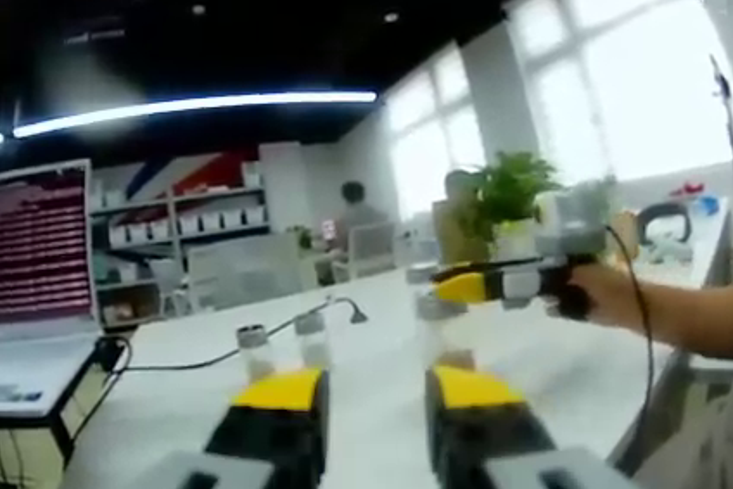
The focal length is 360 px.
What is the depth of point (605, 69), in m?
2.140
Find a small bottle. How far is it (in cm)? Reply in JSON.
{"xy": [253, 337], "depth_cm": 45.1}
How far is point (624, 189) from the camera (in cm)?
218.9
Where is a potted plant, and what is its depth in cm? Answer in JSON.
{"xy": [498, 216], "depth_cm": 115.3}
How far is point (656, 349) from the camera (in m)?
0.303
